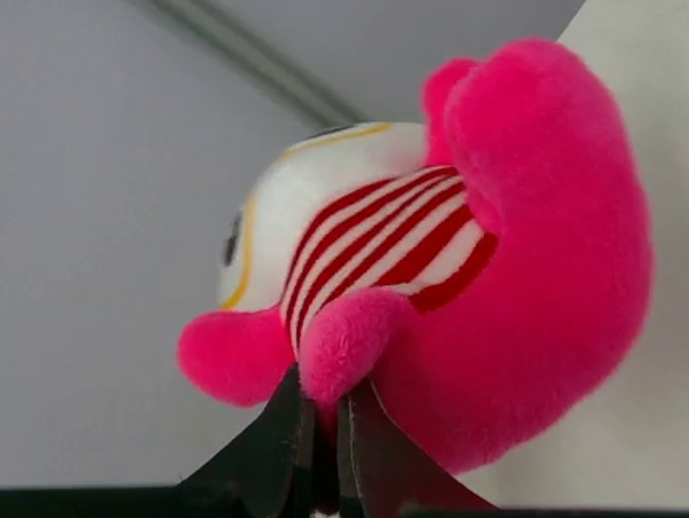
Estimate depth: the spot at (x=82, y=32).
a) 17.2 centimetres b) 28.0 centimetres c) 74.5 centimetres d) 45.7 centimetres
d

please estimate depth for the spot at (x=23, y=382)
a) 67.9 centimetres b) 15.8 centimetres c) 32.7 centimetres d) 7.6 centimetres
c

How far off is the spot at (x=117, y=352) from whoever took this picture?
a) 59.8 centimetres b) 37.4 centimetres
b

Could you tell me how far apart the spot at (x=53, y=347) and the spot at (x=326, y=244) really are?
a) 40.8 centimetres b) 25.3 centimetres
b

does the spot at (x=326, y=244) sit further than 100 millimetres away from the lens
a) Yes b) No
a

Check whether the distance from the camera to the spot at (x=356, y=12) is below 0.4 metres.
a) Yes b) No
b

